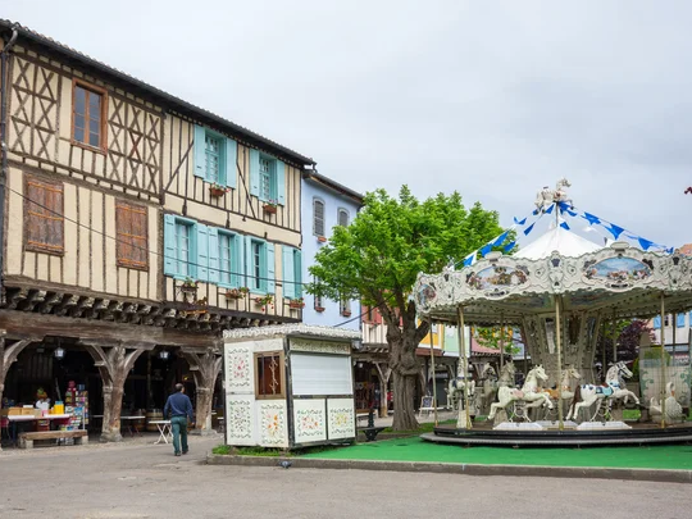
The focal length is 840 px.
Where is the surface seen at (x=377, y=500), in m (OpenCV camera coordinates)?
(0.37, 2.86, 9.96)

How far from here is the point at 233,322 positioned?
25.9 metres

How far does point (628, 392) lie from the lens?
16.7 metres

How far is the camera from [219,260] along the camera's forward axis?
84.5ft

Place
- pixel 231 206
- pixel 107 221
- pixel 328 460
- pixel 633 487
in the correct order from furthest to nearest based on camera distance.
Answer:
pixel 231 206 > pixel 107 221 > pixel 328 460 > pixel 633 487

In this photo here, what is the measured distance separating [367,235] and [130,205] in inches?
256

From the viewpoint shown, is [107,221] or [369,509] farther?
[107,221]

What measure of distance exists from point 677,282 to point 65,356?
1787cm

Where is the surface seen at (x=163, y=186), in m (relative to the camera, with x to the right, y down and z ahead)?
(-5.19, -2.08, 23.75)

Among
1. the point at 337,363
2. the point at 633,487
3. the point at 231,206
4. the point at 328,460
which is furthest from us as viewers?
the point at 231,206

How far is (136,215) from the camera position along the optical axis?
74.2ft

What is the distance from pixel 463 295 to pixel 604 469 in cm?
560

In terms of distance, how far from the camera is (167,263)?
23.5 meters

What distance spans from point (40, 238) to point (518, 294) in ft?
36.7

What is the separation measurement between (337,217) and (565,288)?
17846 mm

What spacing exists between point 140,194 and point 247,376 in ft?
29.0

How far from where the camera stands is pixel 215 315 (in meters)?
24.9

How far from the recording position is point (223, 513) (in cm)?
915

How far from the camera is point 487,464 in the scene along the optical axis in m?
12.5

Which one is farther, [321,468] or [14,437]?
[14,437]

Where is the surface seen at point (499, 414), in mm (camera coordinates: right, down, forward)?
(3125, 3166, 17185)

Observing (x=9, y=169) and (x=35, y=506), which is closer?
(x=35, y=506)

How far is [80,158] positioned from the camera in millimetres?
21037
